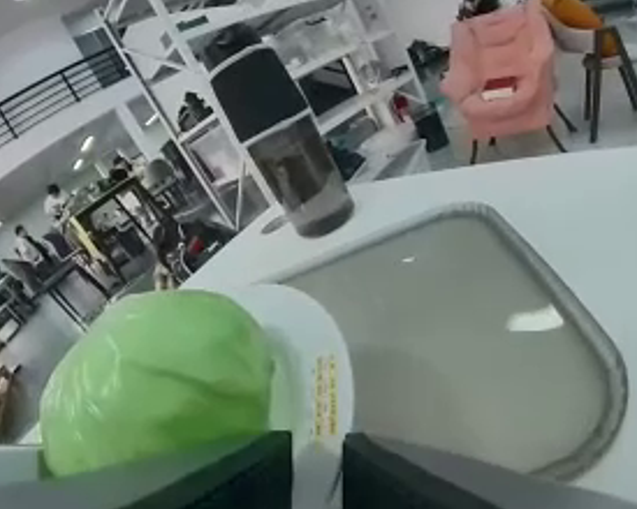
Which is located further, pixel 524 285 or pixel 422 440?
pixel 524 285

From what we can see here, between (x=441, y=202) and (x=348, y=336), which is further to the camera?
(x=441, y=202)

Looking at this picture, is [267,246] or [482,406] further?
[267,246]

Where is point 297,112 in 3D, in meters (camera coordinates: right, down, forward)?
(-0.023, -0.153, 0.362)

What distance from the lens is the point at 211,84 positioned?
0.352m

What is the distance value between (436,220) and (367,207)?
124 millimetres

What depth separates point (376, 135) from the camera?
3.109 m

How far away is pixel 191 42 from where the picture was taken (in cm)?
157.5

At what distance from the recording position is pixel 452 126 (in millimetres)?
3019

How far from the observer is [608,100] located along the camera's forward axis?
190.9 centimetres

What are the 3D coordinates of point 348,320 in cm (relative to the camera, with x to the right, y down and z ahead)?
(2.3, 5.1, 26.5)

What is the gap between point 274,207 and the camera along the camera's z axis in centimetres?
64.0

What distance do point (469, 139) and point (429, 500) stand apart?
115.06 inches

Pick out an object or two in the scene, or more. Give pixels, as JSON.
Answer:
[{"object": "cabbage", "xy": [158, 380]}]

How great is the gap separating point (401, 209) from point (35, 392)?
8.929 ft

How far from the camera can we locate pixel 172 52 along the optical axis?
1595 mm

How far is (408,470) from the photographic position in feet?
0.254

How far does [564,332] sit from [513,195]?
17.0cm
